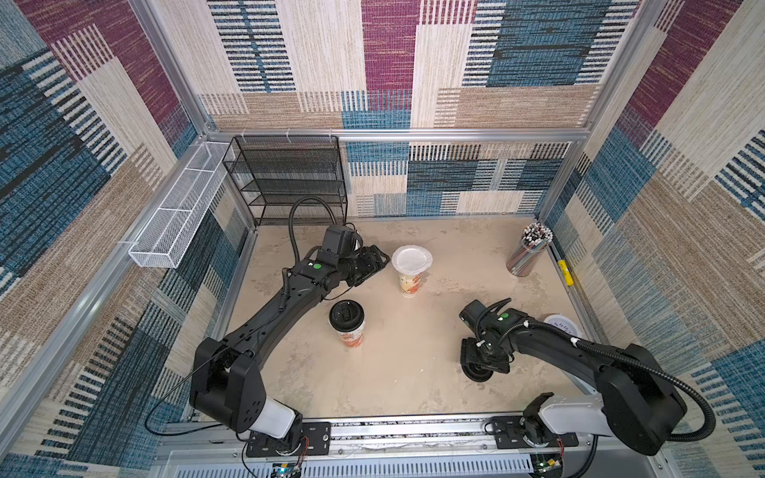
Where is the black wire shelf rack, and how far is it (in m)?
(275, 173), 1.103 m
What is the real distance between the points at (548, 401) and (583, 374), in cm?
21.4
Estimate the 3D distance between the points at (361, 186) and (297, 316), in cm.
71.4
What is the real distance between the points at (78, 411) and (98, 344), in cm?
11.7
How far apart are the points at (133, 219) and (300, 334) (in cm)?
51.4
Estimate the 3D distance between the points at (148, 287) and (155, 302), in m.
0.048
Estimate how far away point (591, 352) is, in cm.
48.9
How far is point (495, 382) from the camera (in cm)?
84.5
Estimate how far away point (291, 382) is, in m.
0.844
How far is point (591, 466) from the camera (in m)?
0.707
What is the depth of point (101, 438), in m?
0.602
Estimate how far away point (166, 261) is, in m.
0.650
